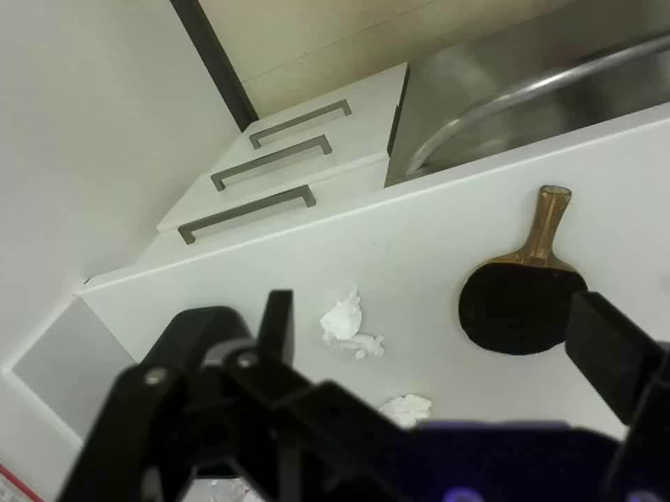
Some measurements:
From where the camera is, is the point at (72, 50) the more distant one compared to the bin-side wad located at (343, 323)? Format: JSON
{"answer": true}

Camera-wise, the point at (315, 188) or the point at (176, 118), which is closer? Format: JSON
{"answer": "point at (315, 188)"}

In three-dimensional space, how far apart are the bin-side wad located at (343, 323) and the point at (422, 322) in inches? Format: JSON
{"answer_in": 4.3}

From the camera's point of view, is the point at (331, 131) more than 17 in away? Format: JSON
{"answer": true}

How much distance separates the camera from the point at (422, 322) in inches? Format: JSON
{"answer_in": 27.7}

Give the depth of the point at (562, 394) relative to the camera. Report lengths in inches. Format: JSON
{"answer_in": 29.2}

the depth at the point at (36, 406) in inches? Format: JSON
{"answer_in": 26.6}

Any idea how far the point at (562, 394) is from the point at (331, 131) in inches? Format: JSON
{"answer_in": 24.7}

